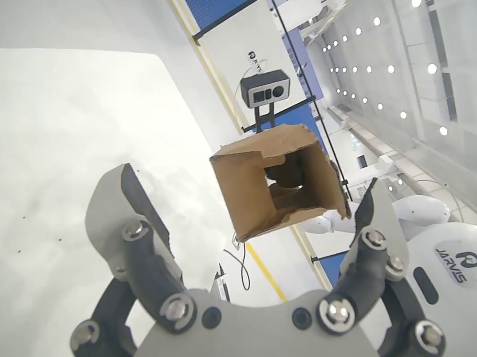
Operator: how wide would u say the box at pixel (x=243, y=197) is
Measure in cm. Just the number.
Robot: 9.1
